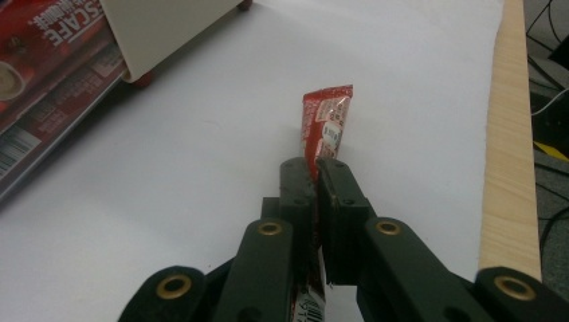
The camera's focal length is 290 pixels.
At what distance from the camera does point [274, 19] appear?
~25.1 centimeters
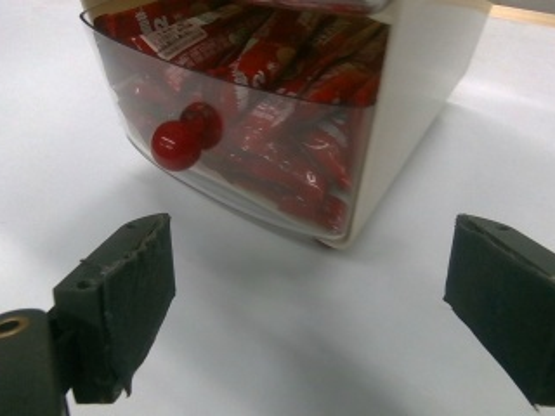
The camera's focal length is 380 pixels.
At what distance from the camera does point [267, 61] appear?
~15.3 centimeters
